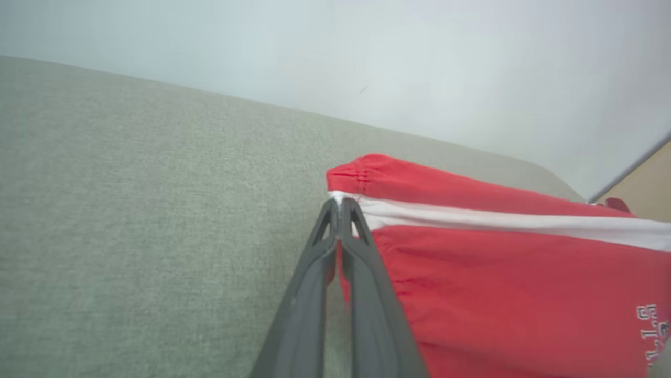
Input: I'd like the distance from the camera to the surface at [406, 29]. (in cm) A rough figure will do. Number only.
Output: 45
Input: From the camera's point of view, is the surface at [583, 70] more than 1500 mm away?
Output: no
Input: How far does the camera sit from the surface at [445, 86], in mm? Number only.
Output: 547
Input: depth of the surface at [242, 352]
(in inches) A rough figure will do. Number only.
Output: 5
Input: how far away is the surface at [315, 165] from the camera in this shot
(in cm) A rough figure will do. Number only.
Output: 25
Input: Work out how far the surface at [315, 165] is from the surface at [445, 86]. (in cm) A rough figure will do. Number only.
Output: 45
